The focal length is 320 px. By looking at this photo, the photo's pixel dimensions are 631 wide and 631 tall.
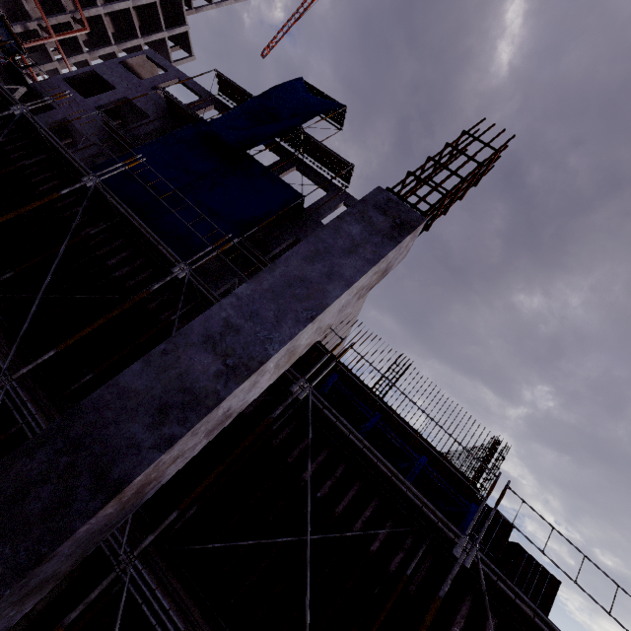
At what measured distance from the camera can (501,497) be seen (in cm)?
591

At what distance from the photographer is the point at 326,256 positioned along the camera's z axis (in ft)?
8.85

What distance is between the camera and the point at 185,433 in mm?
1938

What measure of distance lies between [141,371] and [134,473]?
616 millimetres

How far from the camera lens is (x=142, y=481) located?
6.29ft

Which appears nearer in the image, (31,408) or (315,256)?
(315,256)

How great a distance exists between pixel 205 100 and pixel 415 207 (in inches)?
961

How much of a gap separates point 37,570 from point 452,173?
4536mm

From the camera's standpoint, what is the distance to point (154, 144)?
54.2ft

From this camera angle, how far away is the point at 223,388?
2.09 m

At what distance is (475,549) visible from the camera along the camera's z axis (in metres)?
5.45

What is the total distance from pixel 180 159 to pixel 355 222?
660 inches

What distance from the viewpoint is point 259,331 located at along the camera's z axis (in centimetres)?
231

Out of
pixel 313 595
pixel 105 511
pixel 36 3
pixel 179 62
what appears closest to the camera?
pixel 105 511

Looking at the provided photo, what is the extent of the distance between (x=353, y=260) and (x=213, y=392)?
153 centimetres

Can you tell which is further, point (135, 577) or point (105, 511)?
point (135, 577)

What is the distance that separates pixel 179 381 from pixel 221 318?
514mm

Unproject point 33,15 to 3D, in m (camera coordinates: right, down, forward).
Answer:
(-35.09, -37.29, 39.19)

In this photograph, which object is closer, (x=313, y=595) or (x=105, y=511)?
(x=105, y=511)

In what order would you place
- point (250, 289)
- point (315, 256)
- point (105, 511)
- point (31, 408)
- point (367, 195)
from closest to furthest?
point (105, 511) → point (250, 289) → point (315, 256) → point (367, 195) → point (31, 408)

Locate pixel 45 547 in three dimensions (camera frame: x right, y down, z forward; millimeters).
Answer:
(-1383, 1191, 1618)

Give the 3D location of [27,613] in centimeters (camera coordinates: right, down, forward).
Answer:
(-518, 536, 567)

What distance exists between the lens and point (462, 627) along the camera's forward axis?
6.30m
